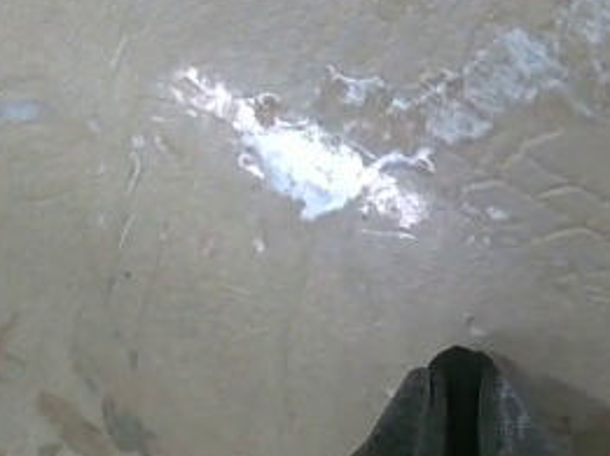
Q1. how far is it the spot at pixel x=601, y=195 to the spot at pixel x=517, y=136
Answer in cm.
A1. 1.7 cm

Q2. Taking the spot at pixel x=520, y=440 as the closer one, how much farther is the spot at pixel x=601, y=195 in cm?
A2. 4.0 cm

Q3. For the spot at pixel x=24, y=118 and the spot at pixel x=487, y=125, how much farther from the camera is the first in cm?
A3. 4.1 cm

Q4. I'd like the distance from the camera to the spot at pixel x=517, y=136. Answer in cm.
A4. 15.0 cm

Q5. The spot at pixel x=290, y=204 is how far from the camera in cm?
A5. 17.0 cm

